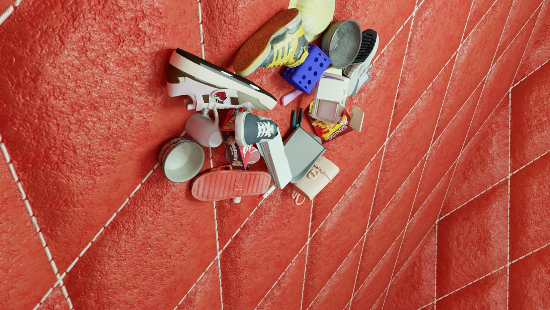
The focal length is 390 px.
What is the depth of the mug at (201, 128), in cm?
99.1
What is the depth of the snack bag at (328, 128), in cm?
134.3
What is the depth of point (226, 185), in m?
1.131
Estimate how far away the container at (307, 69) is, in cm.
112.5
